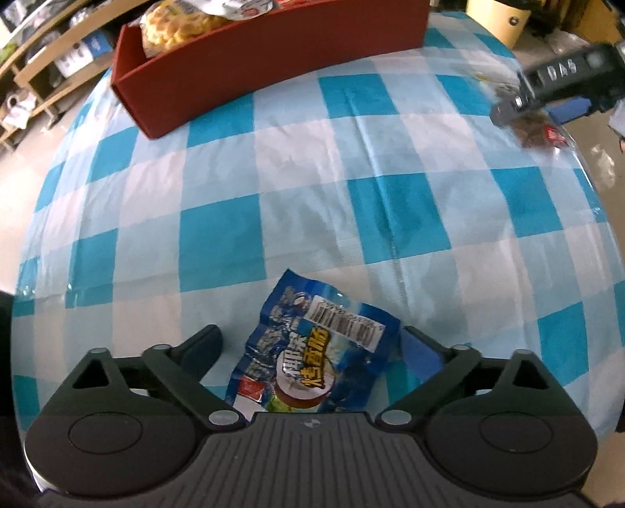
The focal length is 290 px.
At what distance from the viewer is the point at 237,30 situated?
15.2cm

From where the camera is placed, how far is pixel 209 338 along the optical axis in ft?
0.423

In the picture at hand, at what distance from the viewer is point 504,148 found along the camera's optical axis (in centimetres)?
18.3

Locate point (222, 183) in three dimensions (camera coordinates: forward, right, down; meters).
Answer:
(0.183, -0.060, -0.054)

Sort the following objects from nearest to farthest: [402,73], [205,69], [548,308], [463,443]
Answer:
[463,443] < [548,308] < [205,69] < [402,73]

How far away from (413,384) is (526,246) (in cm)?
11.9

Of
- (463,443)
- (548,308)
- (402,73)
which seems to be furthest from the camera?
(402,73)

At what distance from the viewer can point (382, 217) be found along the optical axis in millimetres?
169

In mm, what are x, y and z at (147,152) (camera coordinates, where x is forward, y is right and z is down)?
(199, -135, -91)

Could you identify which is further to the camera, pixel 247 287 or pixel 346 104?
pixel 346 104

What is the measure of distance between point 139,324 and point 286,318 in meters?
0.095

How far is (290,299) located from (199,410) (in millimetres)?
93

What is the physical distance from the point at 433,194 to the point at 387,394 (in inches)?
4.88

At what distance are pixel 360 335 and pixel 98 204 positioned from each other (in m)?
0.221

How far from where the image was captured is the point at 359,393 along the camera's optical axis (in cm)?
13.8

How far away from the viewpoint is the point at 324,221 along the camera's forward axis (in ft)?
0.557

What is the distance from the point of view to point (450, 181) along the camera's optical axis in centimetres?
17.5

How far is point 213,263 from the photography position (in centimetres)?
16.6

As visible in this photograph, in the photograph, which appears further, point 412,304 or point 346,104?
point 346,104

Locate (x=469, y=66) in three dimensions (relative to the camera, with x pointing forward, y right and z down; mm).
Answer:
(216, 161, -202)

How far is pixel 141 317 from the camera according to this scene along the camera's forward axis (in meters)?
0.158

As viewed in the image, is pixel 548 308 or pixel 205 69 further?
pixel 205 69

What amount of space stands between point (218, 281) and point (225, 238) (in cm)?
2.6
